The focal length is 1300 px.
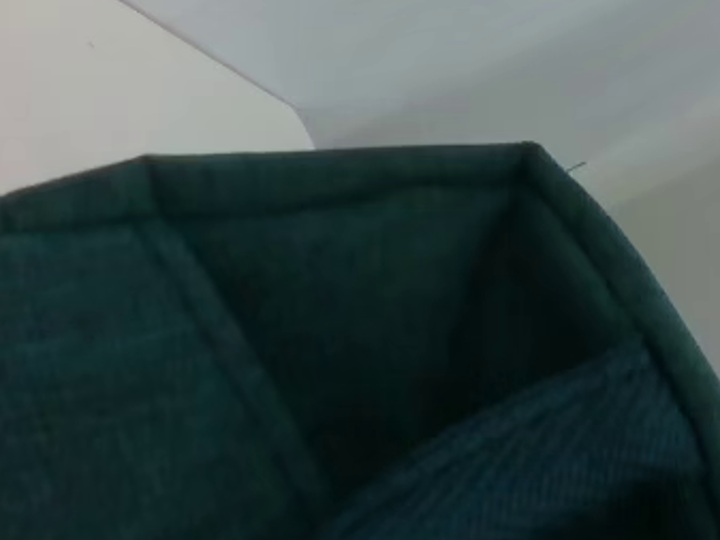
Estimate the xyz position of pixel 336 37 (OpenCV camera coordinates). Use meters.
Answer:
(-0.016, -0.153, 0.852)

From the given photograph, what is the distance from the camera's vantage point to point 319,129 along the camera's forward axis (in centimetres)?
100.8

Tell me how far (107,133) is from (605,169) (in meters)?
1.00

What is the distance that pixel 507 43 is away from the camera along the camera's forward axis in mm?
986

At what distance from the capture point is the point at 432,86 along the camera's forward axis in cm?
101.2

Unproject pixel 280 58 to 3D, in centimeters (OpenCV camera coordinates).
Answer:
(-5.2, -13.9, 85.5)

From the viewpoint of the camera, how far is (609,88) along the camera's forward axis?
120.5 cm

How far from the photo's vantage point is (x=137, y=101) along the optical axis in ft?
2.18

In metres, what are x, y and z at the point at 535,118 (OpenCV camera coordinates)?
(0.163, -0.142, 1.201)

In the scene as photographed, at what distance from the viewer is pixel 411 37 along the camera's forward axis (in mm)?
901

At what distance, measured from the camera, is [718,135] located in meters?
1.59

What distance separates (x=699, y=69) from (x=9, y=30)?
855 mm

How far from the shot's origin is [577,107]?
1227mm

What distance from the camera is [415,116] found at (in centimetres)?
106.4
